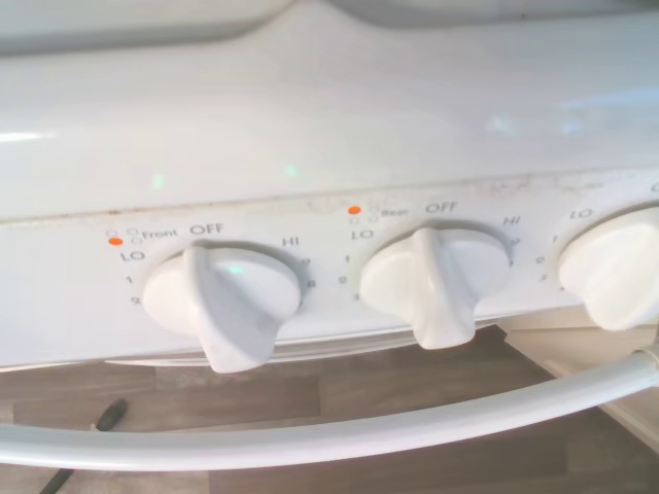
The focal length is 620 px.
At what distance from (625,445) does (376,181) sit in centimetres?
110.6

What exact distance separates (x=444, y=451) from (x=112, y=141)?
101.4 cm

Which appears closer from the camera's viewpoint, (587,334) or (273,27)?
(273,27)

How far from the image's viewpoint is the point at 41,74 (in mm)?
147

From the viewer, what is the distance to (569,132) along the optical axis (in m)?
0.164

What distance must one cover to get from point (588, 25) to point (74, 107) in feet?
0.424

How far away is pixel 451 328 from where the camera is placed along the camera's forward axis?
0.196 m

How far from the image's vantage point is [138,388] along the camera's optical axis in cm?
104.1

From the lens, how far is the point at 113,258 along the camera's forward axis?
18.7cm

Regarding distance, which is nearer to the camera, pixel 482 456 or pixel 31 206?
pixel 31 206

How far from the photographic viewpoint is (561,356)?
842mm

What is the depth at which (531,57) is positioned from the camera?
0.514 feet

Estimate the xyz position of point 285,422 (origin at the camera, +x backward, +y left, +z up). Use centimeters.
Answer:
(-105.0, 8.9, -29.2)

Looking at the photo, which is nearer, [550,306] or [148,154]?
[148,154]

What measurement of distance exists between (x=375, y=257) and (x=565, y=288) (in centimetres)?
7.7

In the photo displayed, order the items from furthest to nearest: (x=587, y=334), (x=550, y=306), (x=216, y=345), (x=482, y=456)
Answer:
(x=482, y=456), (x=587, y=334), (x=550, y=306), (x=216, y=345)

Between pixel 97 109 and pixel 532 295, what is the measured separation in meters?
0.168

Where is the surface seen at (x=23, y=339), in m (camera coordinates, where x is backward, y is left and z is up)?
(-0.219, 0.111, -0.031)

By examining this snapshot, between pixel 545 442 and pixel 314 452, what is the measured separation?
0.914 m

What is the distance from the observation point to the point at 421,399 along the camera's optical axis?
1.067 meters

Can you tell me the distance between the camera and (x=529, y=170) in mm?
173

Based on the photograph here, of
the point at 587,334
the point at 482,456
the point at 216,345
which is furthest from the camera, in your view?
the point at 482,456

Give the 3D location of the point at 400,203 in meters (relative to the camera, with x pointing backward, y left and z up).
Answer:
(-0.182, -0.018, 0.014)
